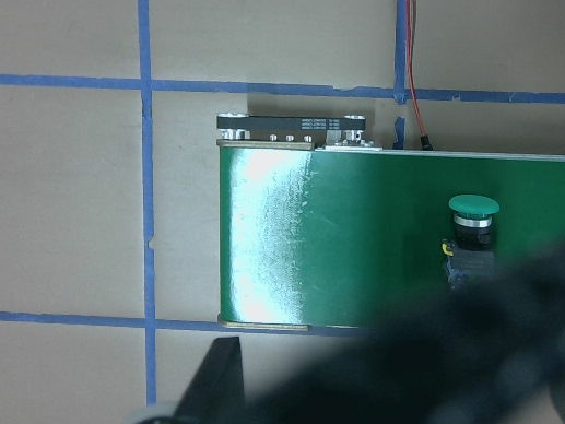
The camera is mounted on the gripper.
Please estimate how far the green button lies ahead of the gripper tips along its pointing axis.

About 0.242 metres

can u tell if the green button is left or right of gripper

Right

